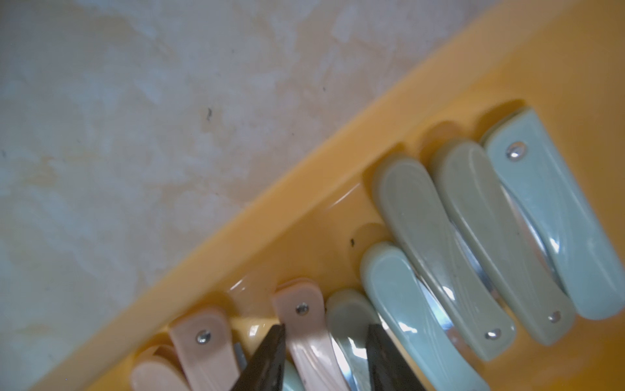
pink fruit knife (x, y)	<304, 338>
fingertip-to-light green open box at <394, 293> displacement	no light green open box in this image
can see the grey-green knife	yes
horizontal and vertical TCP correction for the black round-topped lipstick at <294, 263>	black round-topped lipstick not found
